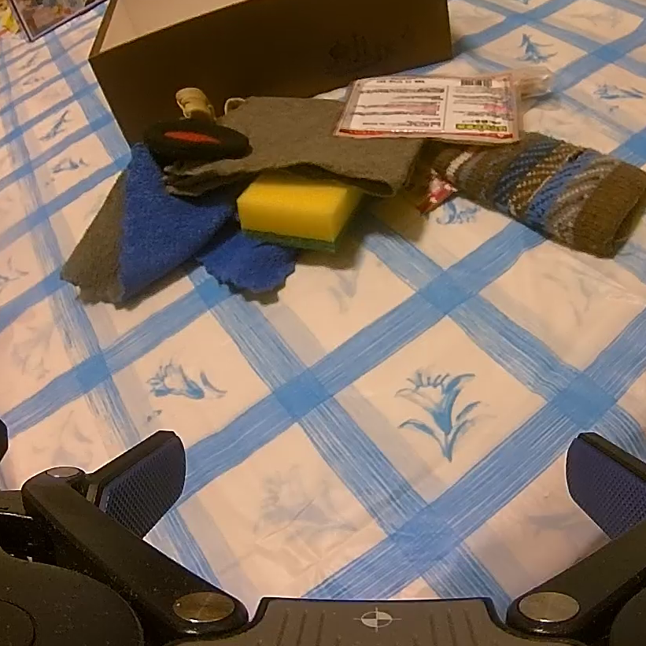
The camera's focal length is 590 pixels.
Question: Which is it in the photo: is the striped knitted sock to the left or to the right of the grey cloth seen at [287, 130]?
Answer: right

Question: The striped knitted sock is fixed in place; which horizontal direction should the large cardboard box seen at [322, 5] be shifted to reach it?
Answer: right

Question: i want the grey cloth seen at [287, 130] where the yellow sponge-like block seen at [304, 212] is. how far left/right, up/down and forward/back in camera terms? In centimeters, please.
Answer: right 2.3 cm, down 7.5 cm, back 6.6 cm

Question: Would you say the yellow sponge-like block seen at [304, 212] is narrower than 7 cm? (Y/N)
Answer: Y

Question: Which direction on screen, down or up, brings the striped knitted sock to the large cardboard box seen at [322, 5]?
Answer: up

